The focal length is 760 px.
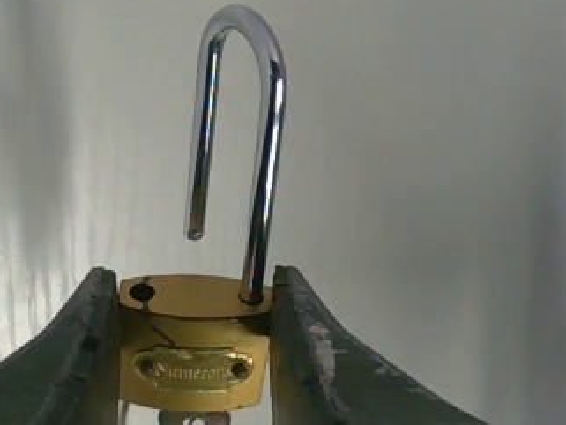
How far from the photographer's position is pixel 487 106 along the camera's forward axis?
287 millimetres

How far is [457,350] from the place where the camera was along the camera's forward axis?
0.307 meters

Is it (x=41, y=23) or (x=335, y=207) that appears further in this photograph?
(x=335, y=207)

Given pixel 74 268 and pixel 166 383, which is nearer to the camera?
pixel 166 383

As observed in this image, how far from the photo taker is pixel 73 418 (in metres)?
0.089

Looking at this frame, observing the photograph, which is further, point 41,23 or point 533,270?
point 533,270

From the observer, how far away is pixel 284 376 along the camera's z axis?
0.407 feet

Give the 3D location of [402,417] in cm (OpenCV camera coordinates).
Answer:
(1.2, 2.1, 8.2)

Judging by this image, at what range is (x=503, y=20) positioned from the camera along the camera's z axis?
0.282 m

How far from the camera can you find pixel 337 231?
0.865 ft

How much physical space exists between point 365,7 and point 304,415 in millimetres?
176

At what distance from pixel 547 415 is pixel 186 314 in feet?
0.814

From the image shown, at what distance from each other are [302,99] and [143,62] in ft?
0.181

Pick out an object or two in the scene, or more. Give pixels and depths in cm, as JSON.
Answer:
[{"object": "padlock", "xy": [194, 358], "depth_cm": 14.8}]

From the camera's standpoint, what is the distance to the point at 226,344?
5.84 inches

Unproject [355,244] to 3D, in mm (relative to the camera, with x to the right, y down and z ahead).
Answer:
(24, 11, 269)

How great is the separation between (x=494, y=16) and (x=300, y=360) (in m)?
0.208

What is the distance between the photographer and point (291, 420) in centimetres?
11.8
